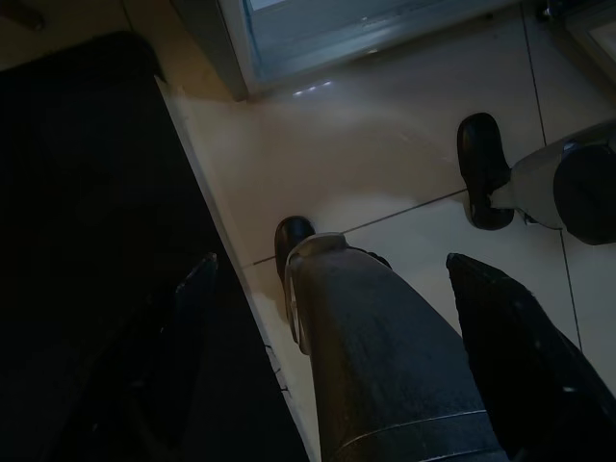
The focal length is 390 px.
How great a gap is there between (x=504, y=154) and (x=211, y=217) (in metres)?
0.485

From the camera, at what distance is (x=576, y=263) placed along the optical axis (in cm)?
67.4

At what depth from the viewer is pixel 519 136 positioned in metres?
0.626

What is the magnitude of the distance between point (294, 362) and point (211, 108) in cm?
43.2

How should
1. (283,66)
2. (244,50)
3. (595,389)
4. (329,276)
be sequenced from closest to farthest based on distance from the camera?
(595,389), (329,276), (244,50), (283,66)

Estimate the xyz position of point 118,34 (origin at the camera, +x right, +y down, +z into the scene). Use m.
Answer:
(-0.272, -0.277, 0.537)

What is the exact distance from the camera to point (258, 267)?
0.620 meters

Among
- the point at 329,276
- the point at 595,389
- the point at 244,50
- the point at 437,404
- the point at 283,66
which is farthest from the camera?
the point at 283,66

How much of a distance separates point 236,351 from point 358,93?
1.496ft

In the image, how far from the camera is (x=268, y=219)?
60.8 centimetres

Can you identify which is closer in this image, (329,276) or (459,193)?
(329,276)

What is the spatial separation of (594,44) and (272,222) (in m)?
0.528

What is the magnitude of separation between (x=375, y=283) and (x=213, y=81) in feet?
1.549

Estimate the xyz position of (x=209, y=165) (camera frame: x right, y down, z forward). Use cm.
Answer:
(-15.4, -9.8, 58.2)

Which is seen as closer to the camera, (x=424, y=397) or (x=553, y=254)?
(x=424, y=397)

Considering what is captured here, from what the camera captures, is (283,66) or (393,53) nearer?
(283,66)

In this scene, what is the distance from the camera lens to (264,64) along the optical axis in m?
0.471

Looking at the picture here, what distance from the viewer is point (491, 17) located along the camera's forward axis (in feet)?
1.915

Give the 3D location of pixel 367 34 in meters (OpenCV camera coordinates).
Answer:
(0.072, -0.248, 0.485)

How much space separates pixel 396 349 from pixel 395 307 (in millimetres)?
32

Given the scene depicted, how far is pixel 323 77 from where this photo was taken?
0.577 metres

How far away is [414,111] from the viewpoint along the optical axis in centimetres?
60.2

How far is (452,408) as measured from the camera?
11.5 centimetres
